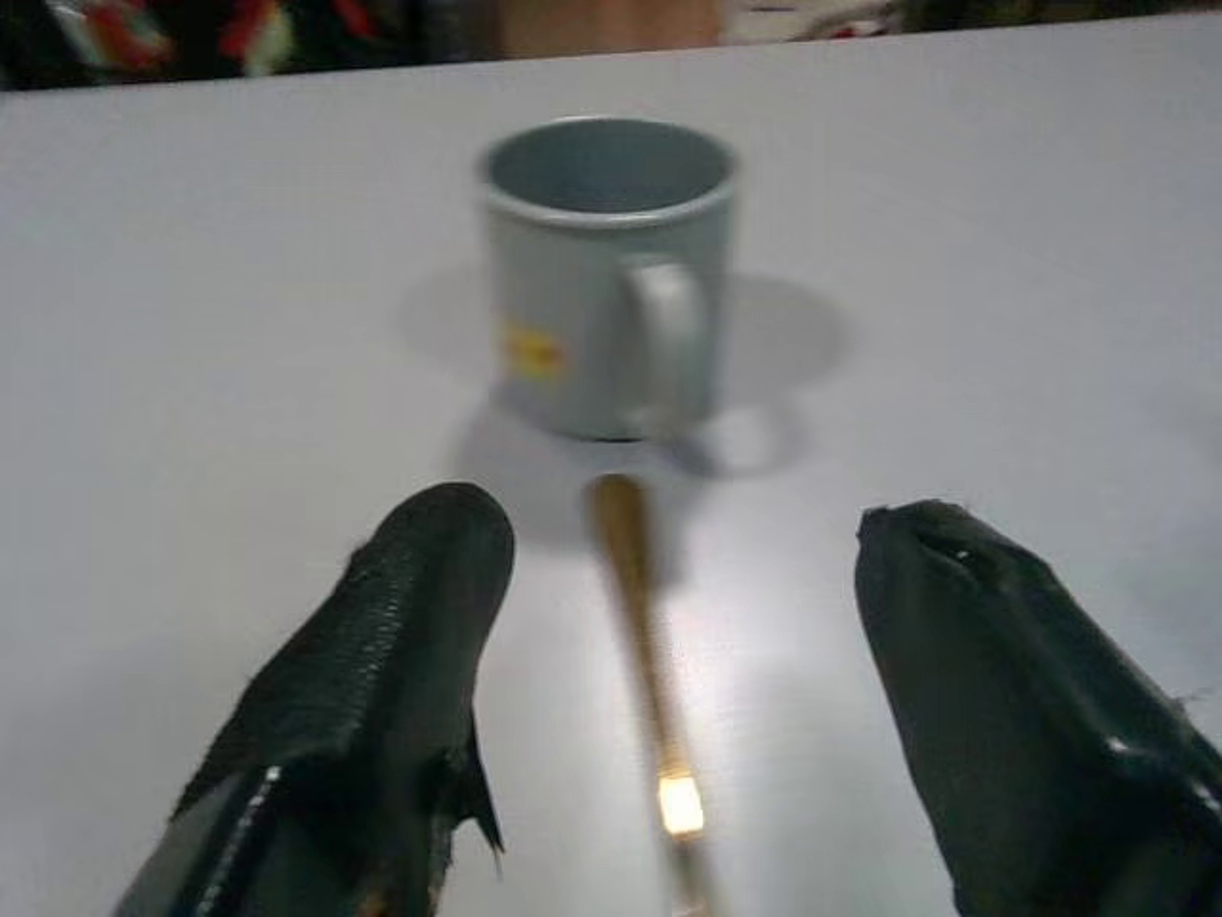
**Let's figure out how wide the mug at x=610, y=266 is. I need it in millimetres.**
68 millimetres

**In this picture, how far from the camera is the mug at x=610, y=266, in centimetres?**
20.5 centimetres

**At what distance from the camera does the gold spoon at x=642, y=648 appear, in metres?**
0.201 metres

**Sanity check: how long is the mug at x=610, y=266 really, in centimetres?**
10.7 centimetres

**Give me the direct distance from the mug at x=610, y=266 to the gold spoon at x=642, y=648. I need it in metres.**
0.099 metres

